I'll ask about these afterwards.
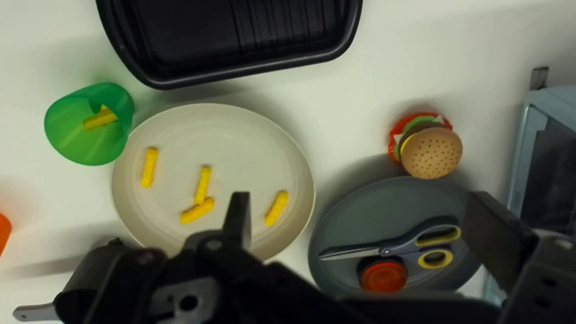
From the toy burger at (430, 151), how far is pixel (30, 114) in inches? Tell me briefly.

Straight-line distance, the toy burger at (430, 151) to pixel (30, 114): 18.0 in.

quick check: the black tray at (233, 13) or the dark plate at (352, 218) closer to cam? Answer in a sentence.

In this photo, of the black tray at (233, 13) and the dark plate at (352, 218), the one closer to the camera is the black tray.

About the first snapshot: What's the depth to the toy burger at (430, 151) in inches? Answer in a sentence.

The camera is separated from the toy burger at (430, 151) by 17.4 in.

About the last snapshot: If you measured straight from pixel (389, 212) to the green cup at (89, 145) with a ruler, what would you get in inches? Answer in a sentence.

The estimated distance from the green cup at (89, 145) to pixel (389, 212) is 15.2 in.

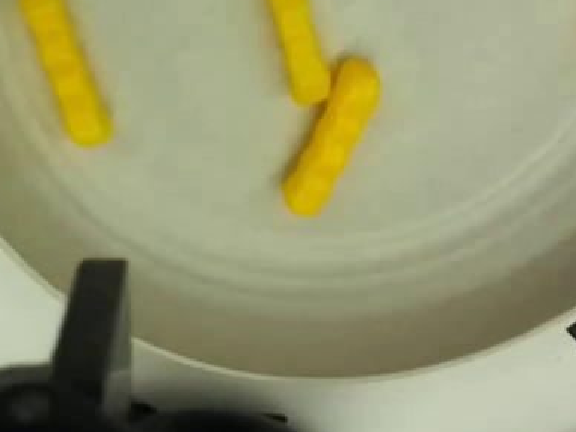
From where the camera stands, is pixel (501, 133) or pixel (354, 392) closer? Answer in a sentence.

Of pixel (501, 133) and pixel (354, 392), nearest the camera position is pixel (501, 133).

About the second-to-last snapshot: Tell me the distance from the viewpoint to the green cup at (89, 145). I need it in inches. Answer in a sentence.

From where the picture was taken, the green cup at (89, 145) is about 16.7 in away.

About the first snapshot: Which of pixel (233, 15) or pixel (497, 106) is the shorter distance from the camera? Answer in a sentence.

Of pixel (233, 15) and pixel (497, 106), the shallower in depth is pixel (233, 15).

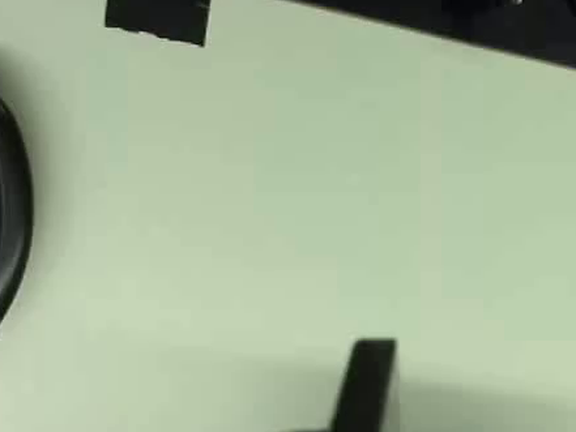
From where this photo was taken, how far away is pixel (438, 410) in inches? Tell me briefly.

The z-distance from the camera to pixel (438, 410) is 23.1 in.

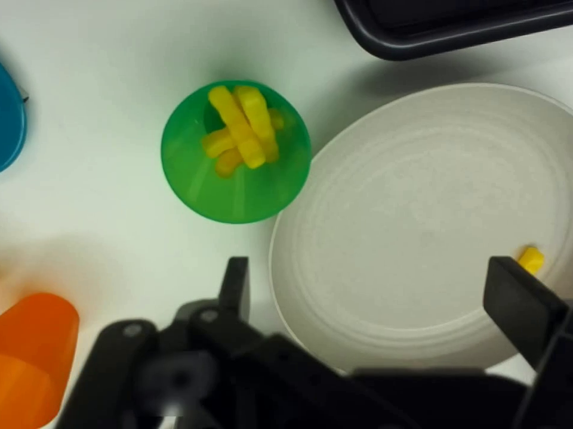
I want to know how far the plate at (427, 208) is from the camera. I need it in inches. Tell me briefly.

The depth of the plate at (427, 208) is 13.0 in.

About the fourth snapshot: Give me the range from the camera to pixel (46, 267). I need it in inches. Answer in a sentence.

From the look of it, pixel (46, 267) is 13.2 in from the camera.

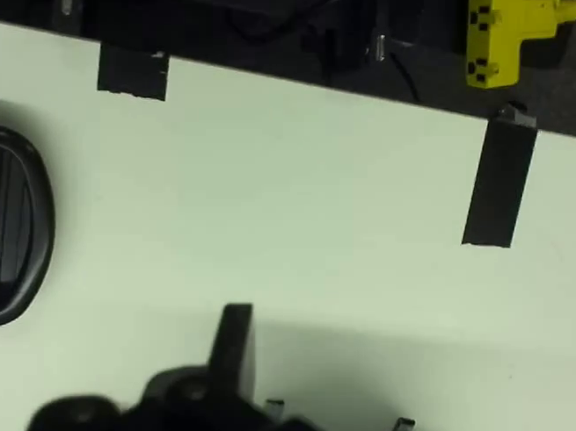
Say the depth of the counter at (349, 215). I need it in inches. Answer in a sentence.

The camera sees the counter at (349, 215) at a depth of 21.5 in.

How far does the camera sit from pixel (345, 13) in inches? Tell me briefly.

Looking through the camera, pixel (345, 13) is about 19.7 in away.

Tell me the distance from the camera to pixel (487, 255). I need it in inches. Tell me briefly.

Pixel (487, 255) lies at roughly 22.9 in from the camera.

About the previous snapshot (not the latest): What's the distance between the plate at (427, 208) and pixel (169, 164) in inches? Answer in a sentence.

The straight-line distance between the plate at (427, 208) and pixel (169, 164) is 7.7 in.

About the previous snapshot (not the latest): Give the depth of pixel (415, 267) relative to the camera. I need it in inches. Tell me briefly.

Pixel (415, 267) appears at a camera distance of 13.9 in.

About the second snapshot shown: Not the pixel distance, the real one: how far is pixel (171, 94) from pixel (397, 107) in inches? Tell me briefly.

The estimated distance from pixel (397, 107) to pixel (171, 94) is 2.8 in.

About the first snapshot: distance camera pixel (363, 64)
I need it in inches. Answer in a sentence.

Relative to the camera, pixel (363, 64) sits at a depth of 17.5 in.

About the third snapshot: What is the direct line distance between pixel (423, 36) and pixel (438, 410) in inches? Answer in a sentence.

The real-world distance between pixel (423, 36) and pixel (438, 410) is approximately 9.1 in.

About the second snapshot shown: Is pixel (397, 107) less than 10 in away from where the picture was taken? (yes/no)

no

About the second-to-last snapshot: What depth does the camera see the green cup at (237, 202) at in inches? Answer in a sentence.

The distance from the camera to the green cup at (237, 202) is 10.3 in.

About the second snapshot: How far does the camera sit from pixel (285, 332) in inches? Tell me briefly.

The distance from the camera to pixel (285, 332) is 14.5 in.

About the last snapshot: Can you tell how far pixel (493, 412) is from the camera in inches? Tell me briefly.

Measured from the camera, pixel (493, 412) is 24.9 in away.

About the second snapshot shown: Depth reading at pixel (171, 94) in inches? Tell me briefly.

The camera is separated from pixel (171, 94) by 13.2 in.

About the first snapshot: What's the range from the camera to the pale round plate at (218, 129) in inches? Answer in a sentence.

The camera is separated from the pale round plate at (218, 129) by 18.5 in.

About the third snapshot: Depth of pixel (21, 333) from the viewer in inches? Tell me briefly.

In camera coordinates, pixel (21, 333) has a depth of 21.9 in.

